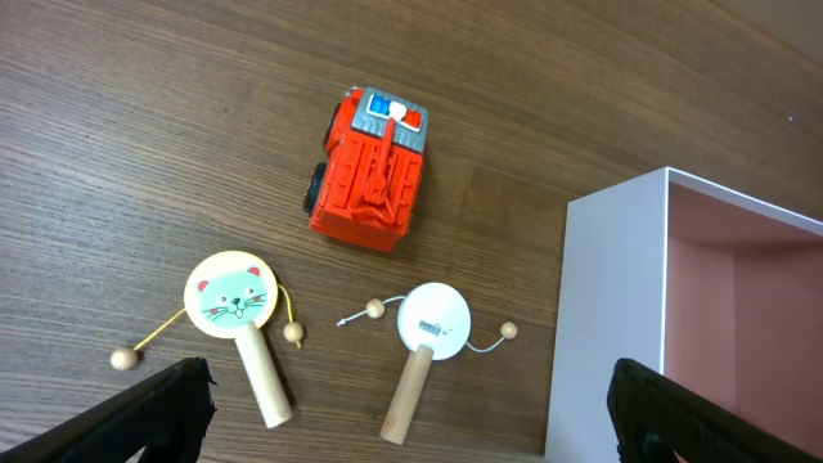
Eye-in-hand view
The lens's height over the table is 269 millimetres.
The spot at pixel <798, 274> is 54 millimetres above the table.
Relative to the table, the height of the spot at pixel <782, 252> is 45 millimetres.
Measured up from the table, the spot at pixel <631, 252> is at 70 millimetres.
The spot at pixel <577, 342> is 24 millimetres above the table.
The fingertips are 174 millimetres off the table.
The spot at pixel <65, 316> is 0 millimetres above the table.
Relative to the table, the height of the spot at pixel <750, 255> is 21 millimetres.
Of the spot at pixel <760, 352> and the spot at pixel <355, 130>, the spot at pixel <355, 130> is higher.
